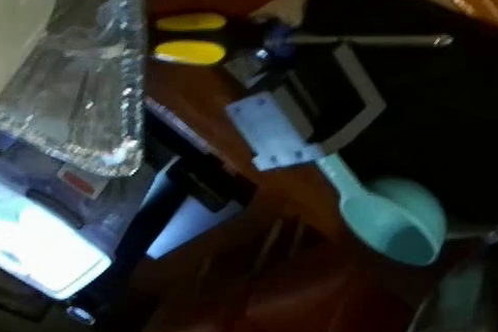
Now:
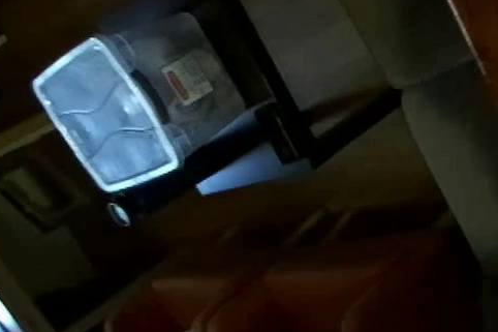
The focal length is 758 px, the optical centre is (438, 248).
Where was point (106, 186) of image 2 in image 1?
[56, 295]
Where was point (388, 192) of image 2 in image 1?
hidden
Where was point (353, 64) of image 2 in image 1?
hidden
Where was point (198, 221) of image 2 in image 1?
[173, 264]
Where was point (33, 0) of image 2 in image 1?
out of view
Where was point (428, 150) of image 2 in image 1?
hidden
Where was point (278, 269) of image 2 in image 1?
[256, 299]
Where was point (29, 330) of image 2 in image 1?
out of view
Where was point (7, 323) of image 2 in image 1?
out of view
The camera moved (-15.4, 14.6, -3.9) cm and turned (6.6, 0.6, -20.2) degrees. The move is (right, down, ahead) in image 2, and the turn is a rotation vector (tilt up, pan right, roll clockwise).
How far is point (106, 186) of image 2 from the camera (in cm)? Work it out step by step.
In image 1: (56, 295)
Lens distortion: small
With the camera's turn undone = (56, 295) rotated by (-6.6, -0.6, 20.2) degrees = (37, 244)
Parallax in x = 37 - 106 = -69 px
Pixels from centre = 37 - 438 = -401 px
Depth = (focal length × move right - pixels from centre × move ahead) / parallax = (758 × (-15.4) - (-401) × (-3.9)) / (-69) = (-11673.2 - 1563.9) / (-69) = -13237.1 / (-69) = 191.8 cm
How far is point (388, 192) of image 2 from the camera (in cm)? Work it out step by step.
In image 1: hidden, so can't triangulate
Depth ≈ 242.5 cm
